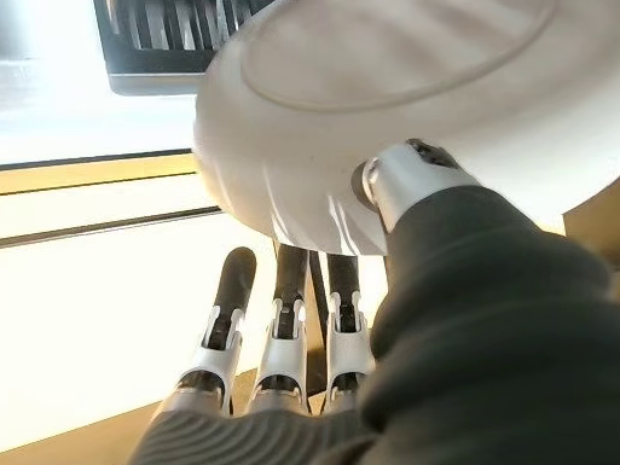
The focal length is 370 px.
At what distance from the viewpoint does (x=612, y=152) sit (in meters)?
0.115

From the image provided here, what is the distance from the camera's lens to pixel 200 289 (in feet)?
1.259

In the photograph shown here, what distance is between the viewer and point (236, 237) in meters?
0.397

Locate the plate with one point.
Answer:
(415, 59)

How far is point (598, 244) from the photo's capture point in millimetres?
642

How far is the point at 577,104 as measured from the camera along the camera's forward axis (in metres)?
0.111
